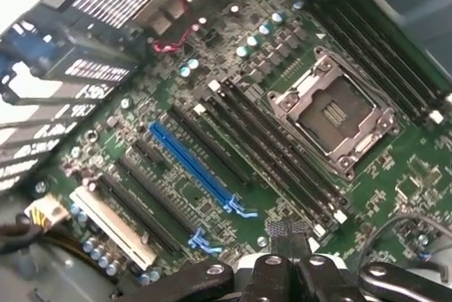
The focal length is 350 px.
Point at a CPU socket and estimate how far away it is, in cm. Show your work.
Position in the image: (333, 110)
Endpoints: (300, 78), (371, 147)
Size in pixels = √((371 - 300)² + (147 - 78)²) = 99 px
Physical size ≈ 8.5 cm
Distance from the camera = focal length × physical size / size in pixels = 350 × 8.5 / 99 = 30.1 cm
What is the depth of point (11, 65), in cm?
18.5
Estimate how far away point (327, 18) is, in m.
0.304
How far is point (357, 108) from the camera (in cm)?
30.3
